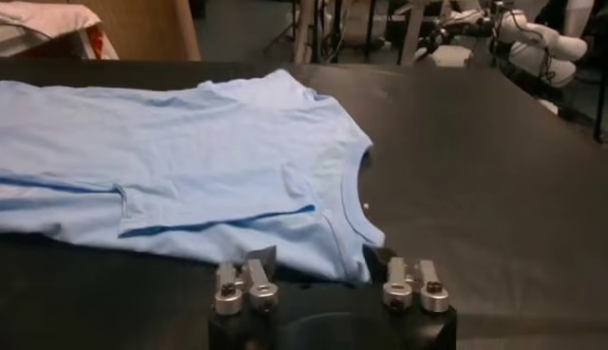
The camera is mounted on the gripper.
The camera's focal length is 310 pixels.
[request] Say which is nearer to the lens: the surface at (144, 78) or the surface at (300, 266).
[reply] I'd say the surface at (300, 266).
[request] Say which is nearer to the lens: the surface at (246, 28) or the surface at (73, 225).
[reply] I'd say the surface at (73, 225).
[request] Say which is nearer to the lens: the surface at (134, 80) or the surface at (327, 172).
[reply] I'd say the surface at (327, 172).
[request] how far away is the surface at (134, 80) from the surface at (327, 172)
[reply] Estimated: 0.413 m.
